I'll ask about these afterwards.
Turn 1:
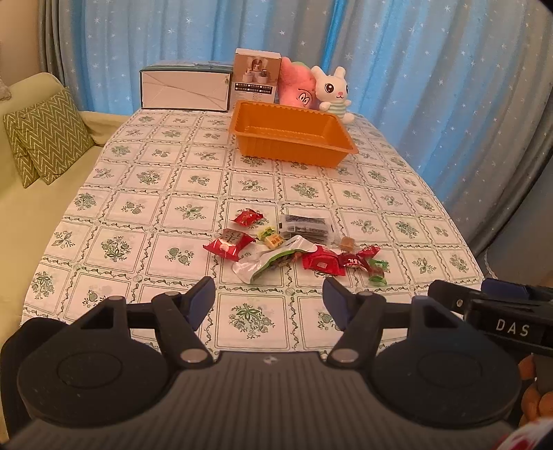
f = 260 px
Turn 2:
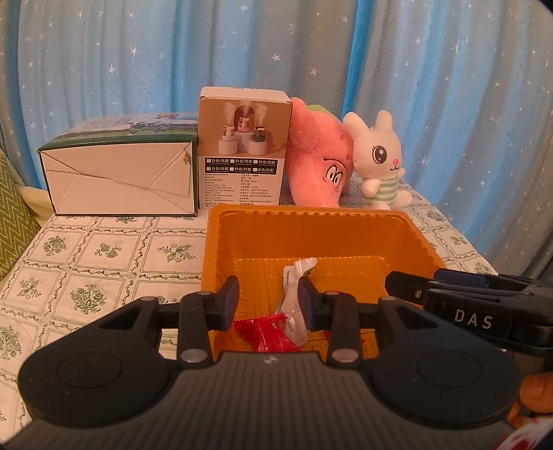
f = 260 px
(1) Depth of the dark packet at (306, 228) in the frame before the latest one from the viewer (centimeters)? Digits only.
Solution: 39.5
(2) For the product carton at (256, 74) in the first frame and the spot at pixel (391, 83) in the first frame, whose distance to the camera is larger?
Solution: spot at pixel (391, 83) in the first frame
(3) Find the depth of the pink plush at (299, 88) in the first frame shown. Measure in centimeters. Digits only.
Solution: 72.0
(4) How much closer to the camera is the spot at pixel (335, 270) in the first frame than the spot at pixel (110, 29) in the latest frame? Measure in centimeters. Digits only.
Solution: 11.6
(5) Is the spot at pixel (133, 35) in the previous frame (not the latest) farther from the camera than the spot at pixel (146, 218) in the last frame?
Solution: Yes
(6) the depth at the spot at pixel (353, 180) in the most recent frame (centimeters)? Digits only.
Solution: 55.9
